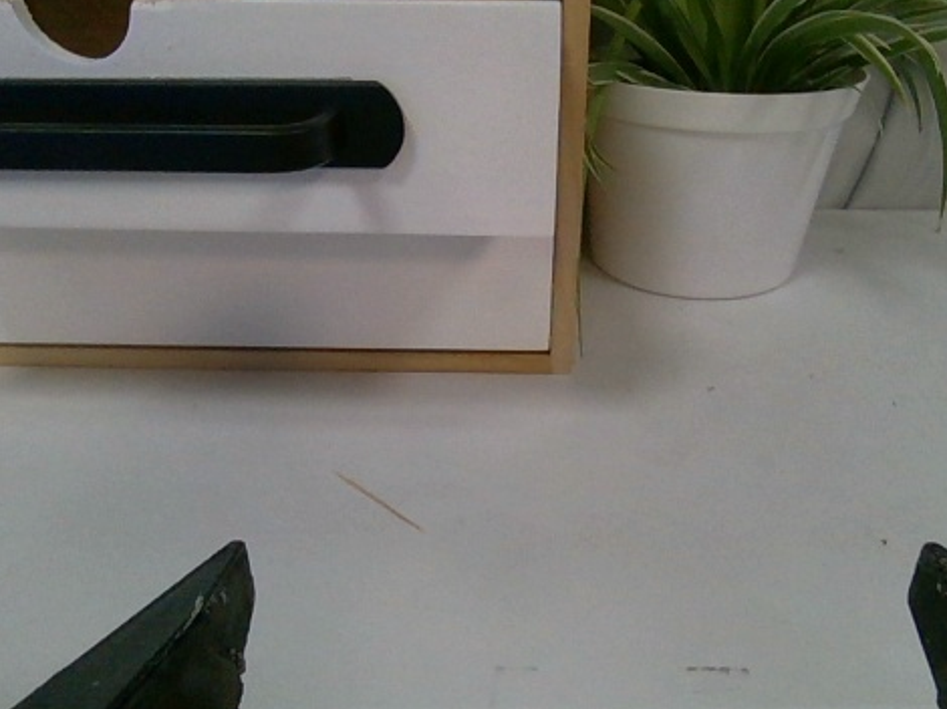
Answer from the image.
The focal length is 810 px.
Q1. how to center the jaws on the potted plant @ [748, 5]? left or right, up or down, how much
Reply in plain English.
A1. Pointing the fingers straight at the potted plant @ [748, 5] calls for a shift of 4.9 inches right and 1.2 inches up.

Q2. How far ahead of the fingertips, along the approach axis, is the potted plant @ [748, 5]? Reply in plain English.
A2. The forward offset of the potted plant @ [748, 5] from the gripper's fingertips along the tool axis is 15.7 inches.

